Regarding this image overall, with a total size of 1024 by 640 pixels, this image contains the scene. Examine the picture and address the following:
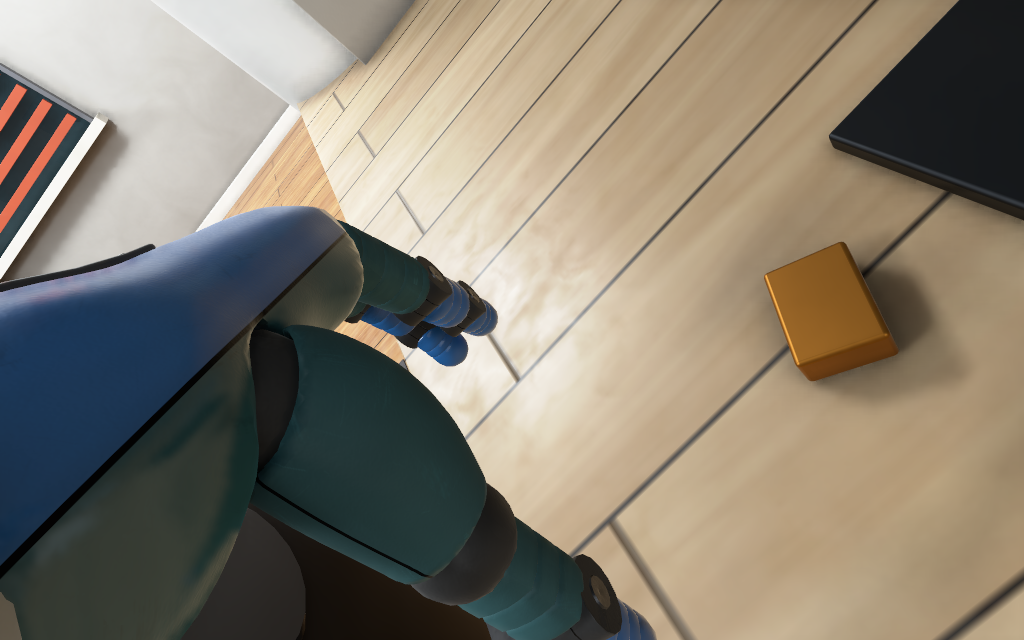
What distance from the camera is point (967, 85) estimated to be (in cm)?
22.2

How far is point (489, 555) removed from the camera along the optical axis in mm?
98

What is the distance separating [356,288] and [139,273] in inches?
1.81

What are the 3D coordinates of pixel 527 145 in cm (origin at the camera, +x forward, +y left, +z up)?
(43.3, -1.2, 13.3)

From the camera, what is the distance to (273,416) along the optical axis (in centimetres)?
7.9

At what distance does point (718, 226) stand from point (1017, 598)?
0.180 m

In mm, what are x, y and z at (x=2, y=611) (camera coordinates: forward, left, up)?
(46, 41, -23)

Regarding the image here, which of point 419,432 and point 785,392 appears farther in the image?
point 785,392

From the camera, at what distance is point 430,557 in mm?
93

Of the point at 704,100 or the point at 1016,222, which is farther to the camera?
the point at 704,100

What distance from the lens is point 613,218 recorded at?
0.336m

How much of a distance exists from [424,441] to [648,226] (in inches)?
9.92

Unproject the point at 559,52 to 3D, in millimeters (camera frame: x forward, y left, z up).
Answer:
(462, -39, 217)

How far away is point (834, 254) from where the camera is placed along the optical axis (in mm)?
219

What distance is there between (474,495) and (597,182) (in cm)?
29.3

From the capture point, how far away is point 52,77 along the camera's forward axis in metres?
3.349

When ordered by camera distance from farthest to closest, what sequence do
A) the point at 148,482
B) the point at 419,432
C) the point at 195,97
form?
the point at 195,97 → the point at 419,432 → the point at 148,482

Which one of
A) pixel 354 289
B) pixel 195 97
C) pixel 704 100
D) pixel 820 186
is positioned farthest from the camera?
pixel 195 97

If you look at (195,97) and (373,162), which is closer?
(373,162)

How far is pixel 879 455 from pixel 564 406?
142 millimetres

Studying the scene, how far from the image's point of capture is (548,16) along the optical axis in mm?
503

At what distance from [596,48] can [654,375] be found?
280 mm

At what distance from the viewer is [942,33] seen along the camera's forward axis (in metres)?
0.239
